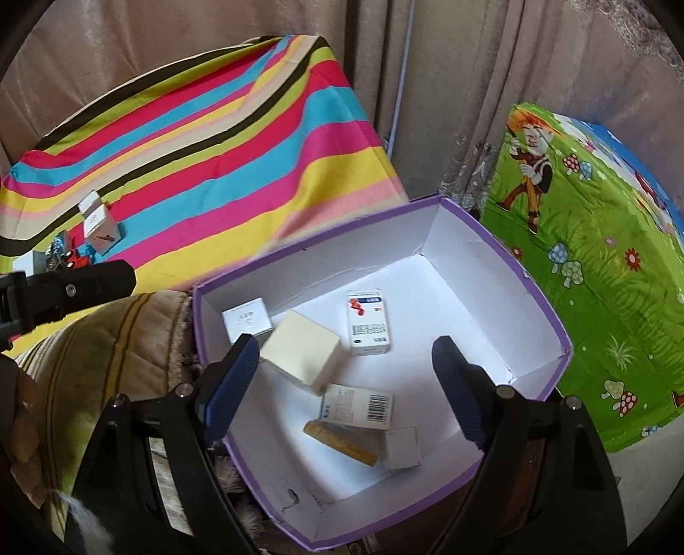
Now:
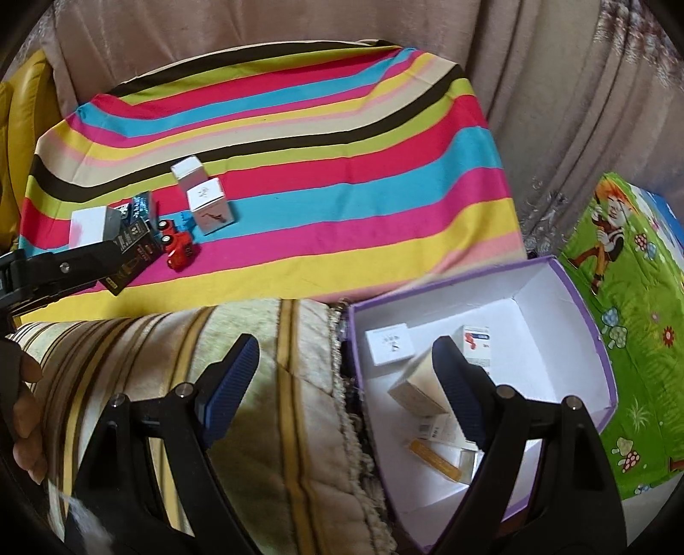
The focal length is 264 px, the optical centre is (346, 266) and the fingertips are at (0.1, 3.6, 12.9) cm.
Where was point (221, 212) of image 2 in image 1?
[109, 232]
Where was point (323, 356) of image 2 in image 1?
[162, 336]
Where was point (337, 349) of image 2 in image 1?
[182, 329]
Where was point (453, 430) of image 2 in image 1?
[349, 408]
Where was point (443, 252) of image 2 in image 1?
[285, 218]
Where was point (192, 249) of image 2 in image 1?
[89, 269]
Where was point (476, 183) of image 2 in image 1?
[320, 140]
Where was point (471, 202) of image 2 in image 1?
[313, 160]
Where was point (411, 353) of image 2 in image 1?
[267, 327]
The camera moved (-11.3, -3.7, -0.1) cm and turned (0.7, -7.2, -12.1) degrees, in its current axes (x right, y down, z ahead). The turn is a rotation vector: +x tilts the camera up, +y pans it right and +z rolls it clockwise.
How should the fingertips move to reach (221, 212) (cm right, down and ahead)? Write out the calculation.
In image 1: (109, 232)
Lens distortion: too large to triangulate
Depth ≈ 25.7 cm
Right of the camera ≈ -13.4 cm
Down from the camera ≈ -5.8 cm
From the fingertips = (right, down, depth) - fingertips = (-13.4, -5.8, 25.7) - (0.1, 3.6, 12.9) = (-13.5, -9.4, 12.8) cm
Between the fingers? no
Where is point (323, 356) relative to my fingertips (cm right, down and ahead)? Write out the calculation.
In image 1: (162, 336)
Lens distortion: too large to triangulate
Depth ≈ 17.6 cm
Right of the camera ≈ -1.6 cm
Down from the camera ≈ 6.3 cm
From the fingertips = (right, down, depth) - fingertips = (-1.6, 6.3, 17.6) - (0.1, 3.6, 12.9) = (-1.7, 2.7, 4.7) cm
Between the fingers? no
